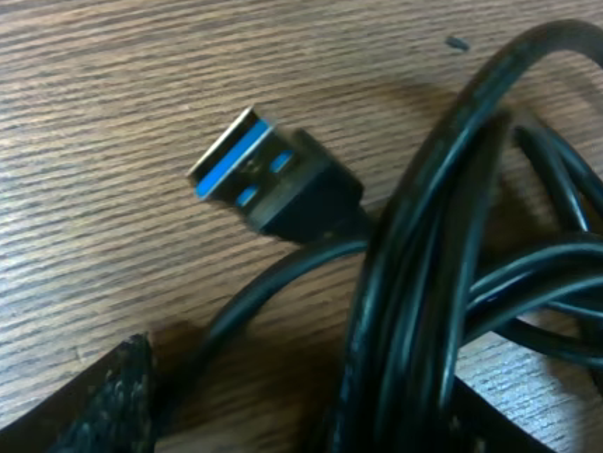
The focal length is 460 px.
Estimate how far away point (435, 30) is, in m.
0.119
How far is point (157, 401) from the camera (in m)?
0.100
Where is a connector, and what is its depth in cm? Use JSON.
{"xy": [267, 171], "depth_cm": 9.5}
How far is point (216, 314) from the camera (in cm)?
10.4
